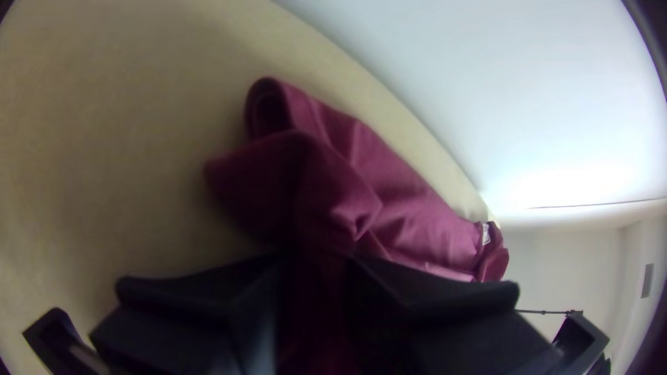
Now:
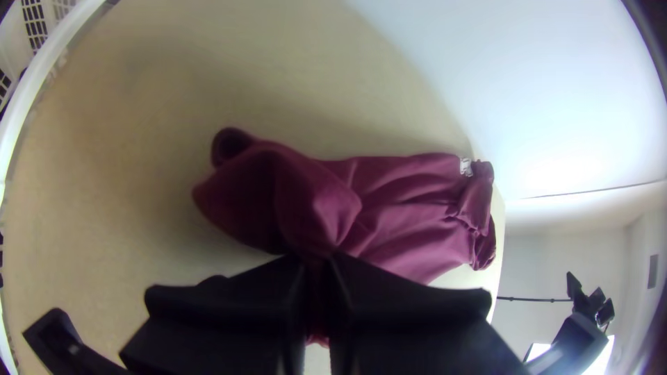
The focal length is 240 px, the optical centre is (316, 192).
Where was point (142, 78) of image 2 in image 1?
out of view
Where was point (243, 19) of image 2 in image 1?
out of view
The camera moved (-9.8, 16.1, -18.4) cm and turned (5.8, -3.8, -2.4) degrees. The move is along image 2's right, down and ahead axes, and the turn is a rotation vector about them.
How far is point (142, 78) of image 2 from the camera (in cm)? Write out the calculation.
Same point in image 1: out of view, so can't triangulate
Depth by eye ≈ 13.0 cm
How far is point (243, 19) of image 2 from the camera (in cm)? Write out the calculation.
Same point in image 1: out of view, so can't triangulate
Depth by eye ≈ 18.3 cm
